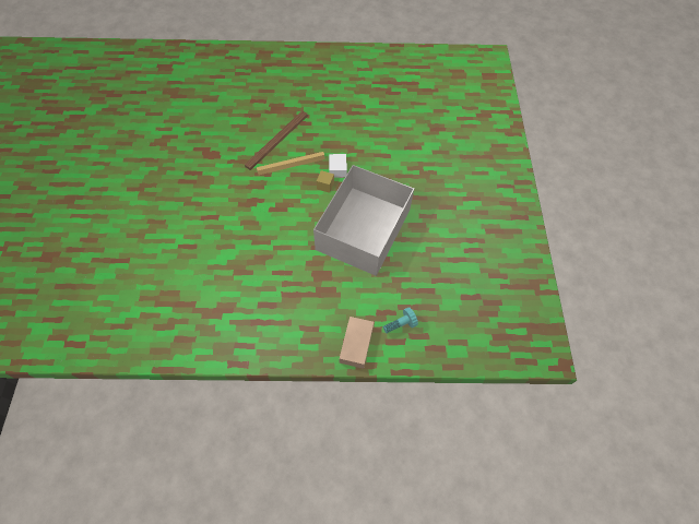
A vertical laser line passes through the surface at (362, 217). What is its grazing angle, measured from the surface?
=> 90 degrees.
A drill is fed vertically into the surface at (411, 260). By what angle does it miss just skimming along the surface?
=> 90 degrees.
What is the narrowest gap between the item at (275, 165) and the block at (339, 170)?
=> 12 millimetres.
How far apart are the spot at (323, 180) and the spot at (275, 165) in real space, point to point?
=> 122 millimetres.
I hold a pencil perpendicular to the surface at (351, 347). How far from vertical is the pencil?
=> 0 degrees.
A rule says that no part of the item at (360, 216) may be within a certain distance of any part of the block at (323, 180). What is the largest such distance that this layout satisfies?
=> 38 millimetres.
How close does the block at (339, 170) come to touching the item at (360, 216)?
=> 32 millimetres.
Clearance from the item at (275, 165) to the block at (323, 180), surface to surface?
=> 52 millimetres.
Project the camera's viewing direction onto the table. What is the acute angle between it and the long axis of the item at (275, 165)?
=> 71 degrees.
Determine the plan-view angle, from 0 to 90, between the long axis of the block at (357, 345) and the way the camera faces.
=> 12 degrees.
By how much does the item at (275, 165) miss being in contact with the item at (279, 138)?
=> 15 millimetres.
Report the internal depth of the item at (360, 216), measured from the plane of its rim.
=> 77 millimetres.
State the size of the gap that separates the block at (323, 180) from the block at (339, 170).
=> 11 millimetres.
